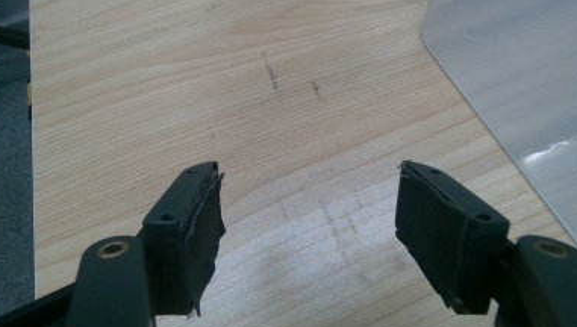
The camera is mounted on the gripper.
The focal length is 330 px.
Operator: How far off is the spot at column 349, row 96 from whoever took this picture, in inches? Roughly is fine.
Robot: 7 inches
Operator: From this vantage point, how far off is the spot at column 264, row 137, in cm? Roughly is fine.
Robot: 18 centimetres
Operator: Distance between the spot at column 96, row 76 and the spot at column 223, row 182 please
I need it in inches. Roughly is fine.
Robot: 5 inches
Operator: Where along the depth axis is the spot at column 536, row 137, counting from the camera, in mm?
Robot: 163 millimetres
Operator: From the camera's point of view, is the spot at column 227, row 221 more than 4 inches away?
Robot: yes
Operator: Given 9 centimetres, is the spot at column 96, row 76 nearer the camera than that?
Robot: no
